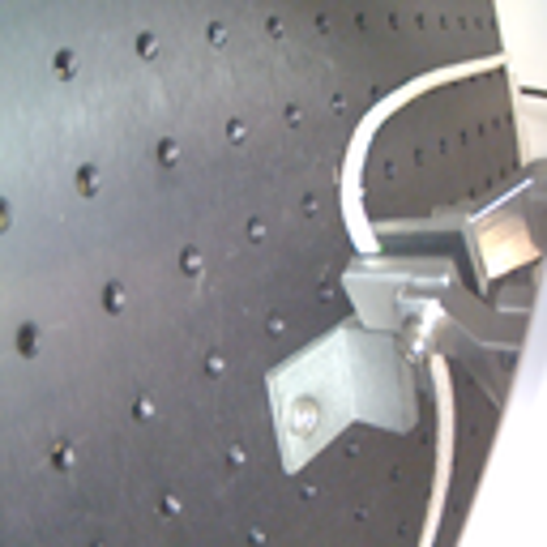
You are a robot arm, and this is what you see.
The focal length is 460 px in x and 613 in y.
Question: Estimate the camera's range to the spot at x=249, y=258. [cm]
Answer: Depth: 14.3 cm.

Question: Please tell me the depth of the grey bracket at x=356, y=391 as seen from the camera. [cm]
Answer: It's about 16.6 cm away.

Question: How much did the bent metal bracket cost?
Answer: The photo can't show what the bracket cost.

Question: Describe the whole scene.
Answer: A dark board covered in rows of round holes fills most of the view. On the right, a bent grey metal bracket is fixed to it with a screw, next to other metal hardware and a curving pale cable. A blurry white area shows at the lower right edge.

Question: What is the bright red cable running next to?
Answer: The cable is white, not red.

